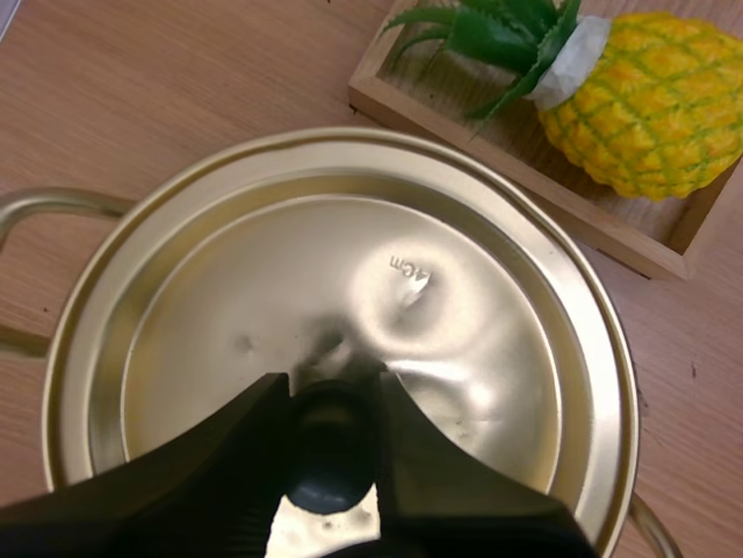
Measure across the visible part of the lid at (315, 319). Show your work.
Real size ~ 16.0 cm
Opposite edges: (74, 290), (628, 358)
Size in the image = sqrt((628 - 74)**2 + (358 - 290)**2) = 558 px
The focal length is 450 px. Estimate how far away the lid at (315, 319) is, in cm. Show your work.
Depth = focal length * real size / size in the image = 450 * 16.0 / 558 = 12.9 cm
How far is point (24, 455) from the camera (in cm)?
20.6
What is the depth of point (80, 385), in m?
0.130
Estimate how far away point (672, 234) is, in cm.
19.5
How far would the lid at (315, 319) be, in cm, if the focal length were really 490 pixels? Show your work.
Depth = focal length * real size / size in the image = 490 * 16.0 / 558 = 14.1 cm
